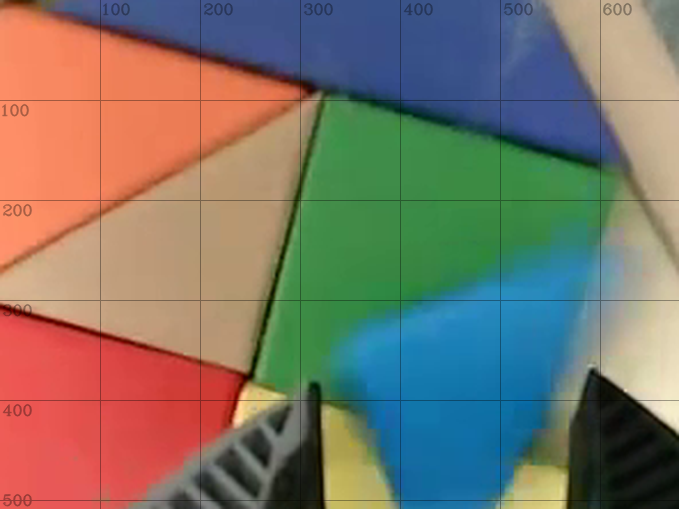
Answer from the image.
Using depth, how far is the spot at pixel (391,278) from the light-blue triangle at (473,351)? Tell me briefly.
Somewhere around 1.3 centimetres.

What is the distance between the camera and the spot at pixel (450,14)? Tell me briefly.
Depth: 12.0 centimetres.

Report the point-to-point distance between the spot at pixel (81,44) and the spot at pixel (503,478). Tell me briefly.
My estimate is 7.1 centimetres.

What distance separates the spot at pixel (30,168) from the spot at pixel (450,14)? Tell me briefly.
Around 5.2 centimetres, point to point.

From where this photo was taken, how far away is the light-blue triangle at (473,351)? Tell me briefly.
It's roughly 12.3 centimetres from the lens.

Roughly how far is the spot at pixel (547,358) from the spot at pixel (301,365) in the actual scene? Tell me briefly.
Roughly 3.0 centimetres.

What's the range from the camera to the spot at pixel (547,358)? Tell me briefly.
About 12.3 centimetres from the camera.

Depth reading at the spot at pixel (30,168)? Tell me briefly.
Its depth is about 12.4 centimetres.

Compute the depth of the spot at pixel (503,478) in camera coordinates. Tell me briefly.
Its depth is about 12.6 centimetres.

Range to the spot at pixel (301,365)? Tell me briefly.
It's about 12.5 centimetres away.

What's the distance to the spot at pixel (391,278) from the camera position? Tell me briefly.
12.3 centimetres, roughly.

